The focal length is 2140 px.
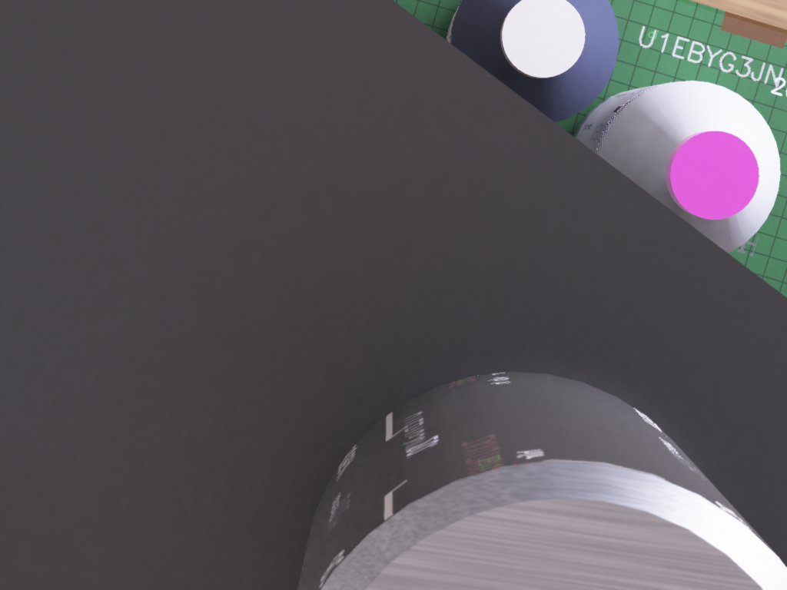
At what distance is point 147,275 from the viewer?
1.231 feet

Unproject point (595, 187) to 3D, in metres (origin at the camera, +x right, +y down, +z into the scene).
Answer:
(0.035, -0.019, 0.374)

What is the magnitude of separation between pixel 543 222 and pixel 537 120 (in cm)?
1.8

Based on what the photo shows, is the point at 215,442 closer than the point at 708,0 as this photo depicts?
Yes

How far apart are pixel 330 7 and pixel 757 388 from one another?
10.0cm

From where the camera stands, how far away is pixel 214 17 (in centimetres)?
37.2

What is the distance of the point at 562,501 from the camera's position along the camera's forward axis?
10.52 inches

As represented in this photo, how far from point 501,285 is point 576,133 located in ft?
1.806

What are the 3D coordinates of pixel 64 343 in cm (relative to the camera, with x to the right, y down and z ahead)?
(-5.8, 0.8, 37.6)

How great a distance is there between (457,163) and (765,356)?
6.4cm

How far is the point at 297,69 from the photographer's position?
1.223 ft

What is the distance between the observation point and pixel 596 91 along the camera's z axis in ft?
2.678

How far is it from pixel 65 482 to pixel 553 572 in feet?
0.443

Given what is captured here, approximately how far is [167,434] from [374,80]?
7.2 cm

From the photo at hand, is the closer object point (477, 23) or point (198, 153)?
point (198, 153)

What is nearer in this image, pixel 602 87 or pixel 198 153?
pixel 198 153

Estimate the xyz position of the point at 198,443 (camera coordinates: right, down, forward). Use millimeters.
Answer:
(-34, 26, 378)

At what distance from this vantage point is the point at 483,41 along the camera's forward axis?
2.622 ft

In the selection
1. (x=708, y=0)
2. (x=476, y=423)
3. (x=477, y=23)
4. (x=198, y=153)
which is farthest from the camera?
(x=708, y=0)

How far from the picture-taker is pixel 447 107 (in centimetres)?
37.3

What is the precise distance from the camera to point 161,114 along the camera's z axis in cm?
37.3

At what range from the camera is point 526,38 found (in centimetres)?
77.2

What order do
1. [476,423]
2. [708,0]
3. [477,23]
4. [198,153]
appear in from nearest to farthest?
[476,423]
[198,153]
[477,23]
[708,0]
